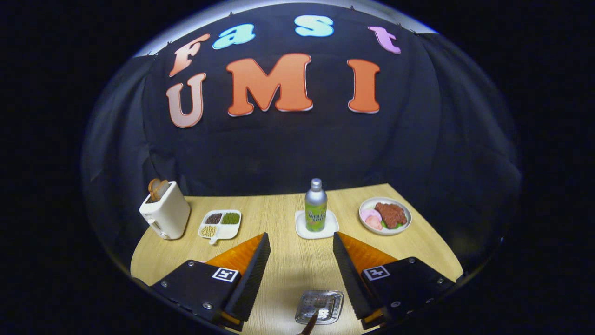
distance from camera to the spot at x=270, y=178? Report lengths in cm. I'd say 72.6 cm.
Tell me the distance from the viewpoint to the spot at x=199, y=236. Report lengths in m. It's about 0.410 m away.
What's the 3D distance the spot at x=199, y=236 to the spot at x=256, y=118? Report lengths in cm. They're about 56.9 cm apart.
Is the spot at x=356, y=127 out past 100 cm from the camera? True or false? false
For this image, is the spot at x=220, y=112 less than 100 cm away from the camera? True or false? true
